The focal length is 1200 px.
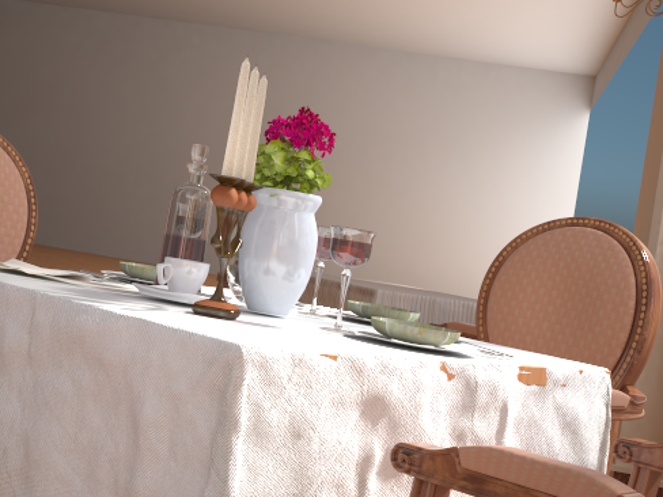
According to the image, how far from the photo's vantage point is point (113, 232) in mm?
19658

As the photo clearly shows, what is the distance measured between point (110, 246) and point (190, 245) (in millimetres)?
18275

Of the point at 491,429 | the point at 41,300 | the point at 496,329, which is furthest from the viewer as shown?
the point at 496,329

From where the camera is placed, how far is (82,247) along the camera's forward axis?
1973cm

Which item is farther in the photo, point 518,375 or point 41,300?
point 518,375

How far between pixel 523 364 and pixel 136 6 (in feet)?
58.7

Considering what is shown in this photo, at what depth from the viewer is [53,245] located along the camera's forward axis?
19783 millimetres

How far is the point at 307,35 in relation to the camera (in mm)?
19057

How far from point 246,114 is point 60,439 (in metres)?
0.46

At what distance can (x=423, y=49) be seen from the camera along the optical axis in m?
18.7

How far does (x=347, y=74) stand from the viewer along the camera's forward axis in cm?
1922

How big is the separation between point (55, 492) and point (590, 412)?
78 cm

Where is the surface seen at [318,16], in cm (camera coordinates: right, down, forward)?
(-19, -335, 1730)

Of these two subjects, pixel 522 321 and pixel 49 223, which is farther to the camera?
pixel 49 223

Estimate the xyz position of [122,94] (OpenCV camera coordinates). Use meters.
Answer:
(-3.45, -2.55, 19.68)

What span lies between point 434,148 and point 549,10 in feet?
15.6

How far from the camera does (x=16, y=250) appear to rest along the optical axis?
7.98 ft

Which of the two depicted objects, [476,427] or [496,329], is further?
[496,329]

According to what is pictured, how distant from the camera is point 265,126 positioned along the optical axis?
1937 cm

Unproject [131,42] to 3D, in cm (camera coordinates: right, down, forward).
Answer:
(-332, -341, 1968)

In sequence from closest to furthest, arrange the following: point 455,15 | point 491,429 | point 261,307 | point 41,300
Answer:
point 41,300 < point 491,429 < point 261,307 < point 455,15

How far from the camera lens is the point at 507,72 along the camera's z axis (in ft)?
62.0

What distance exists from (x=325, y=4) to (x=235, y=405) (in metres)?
15.5
